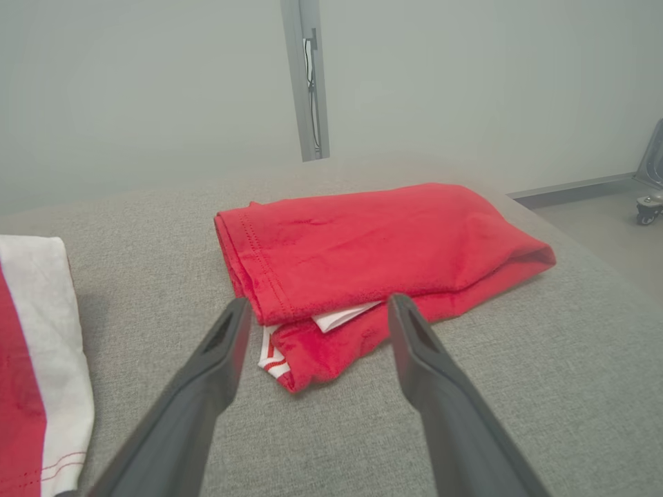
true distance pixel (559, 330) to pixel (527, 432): 0.08 m
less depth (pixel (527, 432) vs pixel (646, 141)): Pixel (527, 432)
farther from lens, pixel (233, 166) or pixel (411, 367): Pixel (233, 166)
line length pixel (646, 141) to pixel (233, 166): 1.15 m
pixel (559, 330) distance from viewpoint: 0.21 m
